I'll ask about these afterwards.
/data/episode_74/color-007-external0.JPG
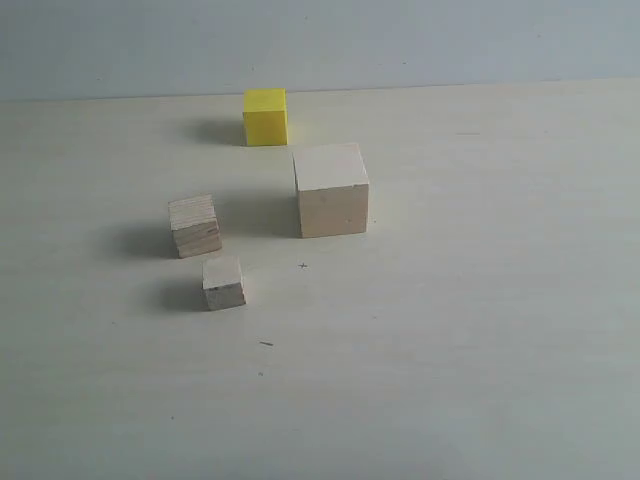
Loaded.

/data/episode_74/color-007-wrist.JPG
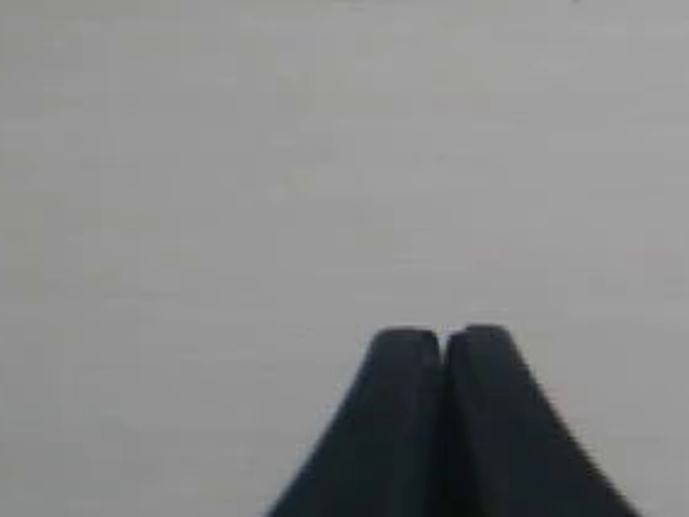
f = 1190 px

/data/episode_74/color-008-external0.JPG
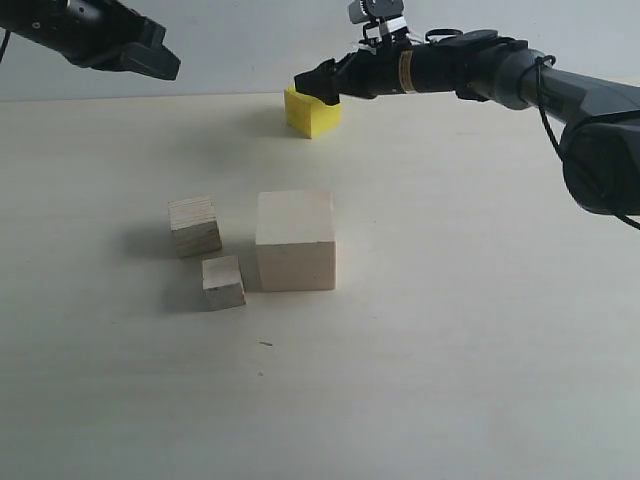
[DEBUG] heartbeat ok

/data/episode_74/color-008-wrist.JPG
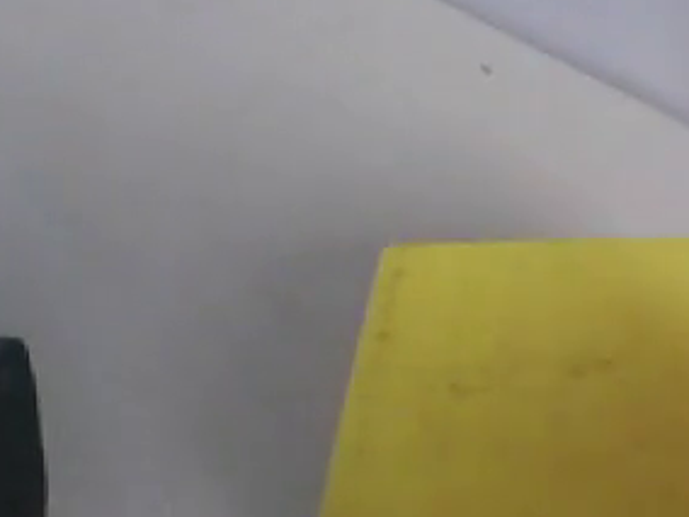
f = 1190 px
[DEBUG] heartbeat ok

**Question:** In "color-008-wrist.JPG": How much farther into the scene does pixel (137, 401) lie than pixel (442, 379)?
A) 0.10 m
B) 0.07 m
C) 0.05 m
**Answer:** A)

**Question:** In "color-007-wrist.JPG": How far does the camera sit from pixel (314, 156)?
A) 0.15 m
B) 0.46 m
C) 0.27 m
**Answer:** B)

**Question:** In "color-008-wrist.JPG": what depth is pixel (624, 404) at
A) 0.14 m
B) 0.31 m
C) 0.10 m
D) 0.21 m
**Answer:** A)

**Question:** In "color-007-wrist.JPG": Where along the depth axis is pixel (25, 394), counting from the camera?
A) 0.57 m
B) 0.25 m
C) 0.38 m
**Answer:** C)

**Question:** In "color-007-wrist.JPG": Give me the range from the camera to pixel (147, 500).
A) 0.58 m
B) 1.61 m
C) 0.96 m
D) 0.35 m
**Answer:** D)

